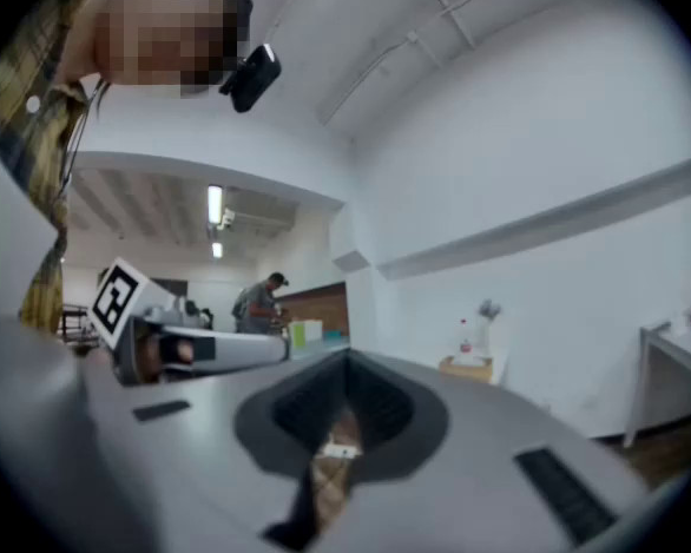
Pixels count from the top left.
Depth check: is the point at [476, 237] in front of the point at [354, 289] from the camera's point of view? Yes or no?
yes
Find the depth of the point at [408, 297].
roughly 1.44 meters
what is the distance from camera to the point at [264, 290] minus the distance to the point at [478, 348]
roughly 0.85 meters
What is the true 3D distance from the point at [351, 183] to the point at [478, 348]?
roughly 1.79 meters
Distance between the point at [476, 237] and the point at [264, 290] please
roughly 1.94 meters
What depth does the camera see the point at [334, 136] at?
roughly 1.74 meters
